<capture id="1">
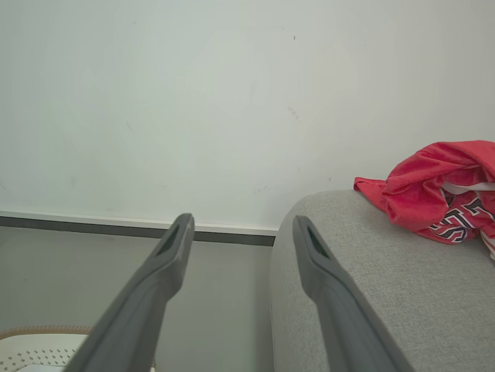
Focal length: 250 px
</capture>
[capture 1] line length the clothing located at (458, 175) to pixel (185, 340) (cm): 58
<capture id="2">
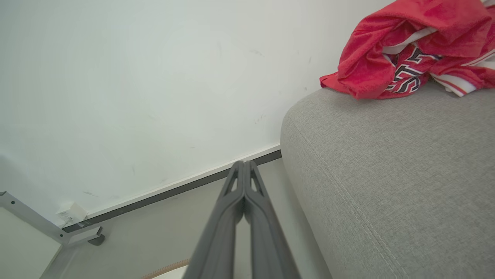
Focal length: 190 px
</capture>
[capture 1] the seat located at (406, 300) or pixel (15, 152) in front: seat located at (406, 300)
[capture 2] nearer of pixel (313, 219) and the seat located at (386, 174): seat located at (386, 174)
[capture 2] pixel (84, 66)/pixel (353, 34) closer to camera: pixel (353, 34)
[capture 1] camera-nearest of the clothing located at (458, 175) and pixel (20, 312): clothing located at (458, 175)
